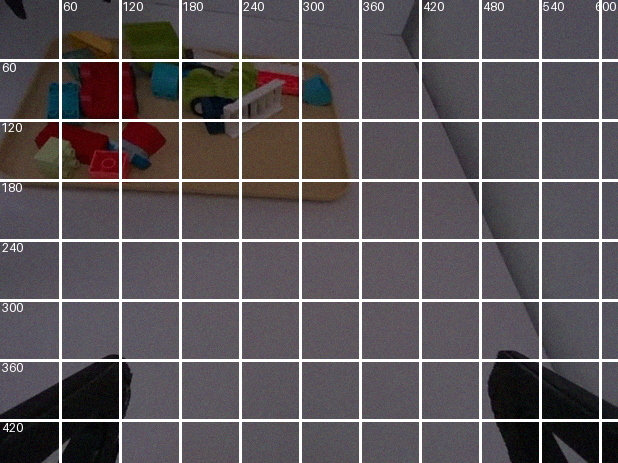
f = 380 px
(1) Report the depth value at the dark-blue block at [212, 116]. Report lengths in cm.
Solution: 45.0 cm
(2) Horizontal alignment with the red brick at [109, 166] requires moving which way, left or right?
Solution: left
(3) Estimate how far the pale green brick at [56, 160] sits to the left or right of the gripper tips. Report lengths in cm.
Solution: left: 25.2 cm
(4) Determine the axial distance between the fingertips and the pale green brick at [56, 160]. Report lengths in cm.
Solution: 29.4 cm
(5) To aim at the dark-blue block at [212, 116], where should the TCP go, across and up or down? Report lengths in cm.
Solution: left: 11.8 cm / up: 0.5 cm
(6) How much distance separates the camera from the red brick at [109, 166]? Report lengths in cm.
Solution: 39.5 cm
